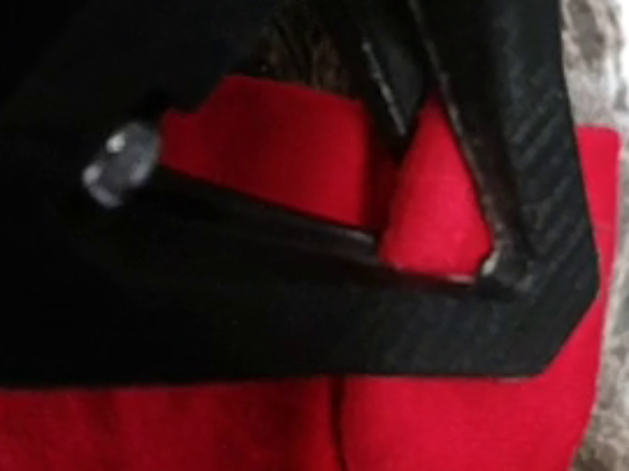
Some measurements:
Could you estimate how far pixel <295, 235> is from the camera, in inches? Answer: 3.5 inches
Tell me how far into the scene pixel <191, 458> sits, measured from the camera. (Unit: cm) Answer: 11.4 centimetres
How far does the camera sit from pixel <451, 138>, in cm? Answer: 7.6 centimetres
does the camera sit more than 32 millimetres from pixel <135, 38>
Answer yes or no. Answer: yes
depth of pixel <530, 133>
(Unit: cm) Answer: 7.1 centimetres
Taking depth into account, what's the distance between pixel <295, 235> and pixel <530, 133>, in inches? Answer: 1.2 inches
